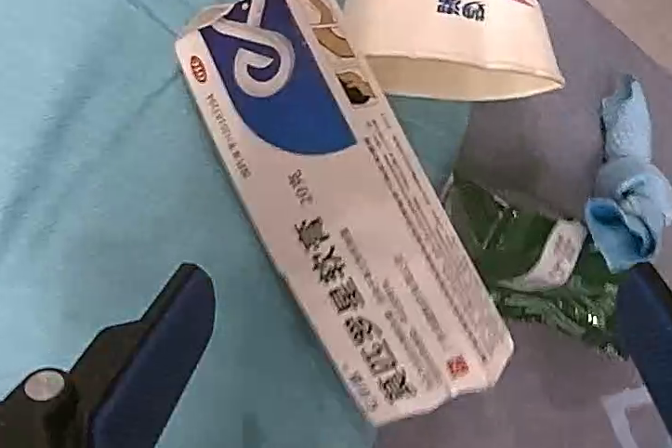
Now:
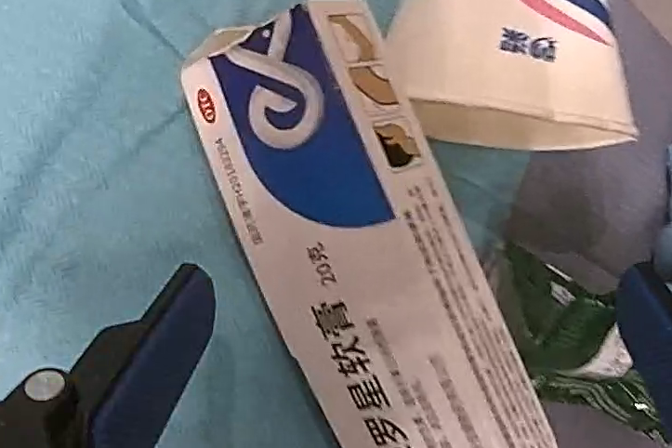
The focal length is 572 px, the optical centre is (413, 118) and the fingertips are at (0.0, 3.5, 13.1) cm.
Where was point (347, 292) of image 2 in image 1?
[322, 209]
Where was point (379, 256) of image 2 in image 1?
[347, 176]
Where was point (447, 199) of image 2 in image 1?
[400, 132]
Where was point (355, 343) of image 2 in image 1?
[332, 252]
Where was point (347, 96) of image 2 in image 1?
[313, 50]
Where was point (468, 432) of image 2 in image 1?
[432, 323]
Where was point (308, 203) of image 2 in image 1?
[286, 138]
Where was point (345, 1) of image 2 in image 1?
out of view
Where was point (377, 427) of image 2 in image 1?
[356, 326]
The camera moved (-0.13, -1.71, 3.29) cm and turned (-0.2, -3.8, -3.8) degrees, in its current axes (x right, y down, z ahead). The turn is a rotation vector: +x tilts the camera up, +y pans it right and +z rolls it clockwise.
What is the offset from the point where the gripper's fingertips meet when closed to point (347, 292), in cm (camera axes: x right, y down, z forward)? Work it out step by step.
In image 1: (322, 209)
Lens distortion: small
With the camera's turn undone = (322, 209) rotated by (0.2, 3.8, 3.8) degrees = (355, 201)
Parallax in y = 201 − 292 = -91 px
Pixels from centre = 201 − 118 = 83 px
Depth = (focal length × move down − pixels from centre × move ahead) / parallax = (572 × (-1.71) − 83 × 3.29) / (-91) = (-978.12 − 273.07) / (-91) = -1251.19 / (-91) = 13.7 cm
Right of the camera = (x − centre x) × depth / focal length = (347 − 413) × 13.7 / 572 = -1.6 cm
Down from the camera = (y − centre y) × depth / focal length = (292 − 118) × 13.7 / 572 = 4.2 cm
Offset = (right, down, depth) − fingertips = (-1.6, 4.2, 13.7) − (0.0, 3.5, 13.1) = (-1.6, 0.7, 0.6) cm
Is that point where the fingertips would close? maybe
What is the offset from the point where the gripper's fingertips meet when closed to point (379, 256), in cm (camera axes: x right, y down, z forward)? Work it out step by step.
In image 1: (347, 176)
Lens distortion: small
With the camera's turn undone = (347, 176) rotated by (0.2, 3.8, 3.8) degrees = (382, 170)
Parallax in y = 170 − 256 = -86 px
Pixels from centre = 170 − 118 = 52 px
Depth = (focal length × move down − pixels from centre × move ahead) / parallax = (572 × (-1.71) − 52 × 3.29) / (-86) = (-978.12 − 171.08) / (-86) = -1149.2 / (-86) = 13.4 cm
Right of the camera = (x − centre x) × depth / focal length = (379 − 413) × 13.4 / 572 = -0.8 cm
Down from the camera = (y − centre y) × depth / focal length = (256 − 118) × 13.4 / 572 = 3.2 cm
Offset = (right, down, depth) − fingertips = (-0.8, 3.2, 13.4) − (0.0, 3.5, 13.1) = (-0.8, -0.3, 0.3) cm
Is that point where the fingertips would close? yes
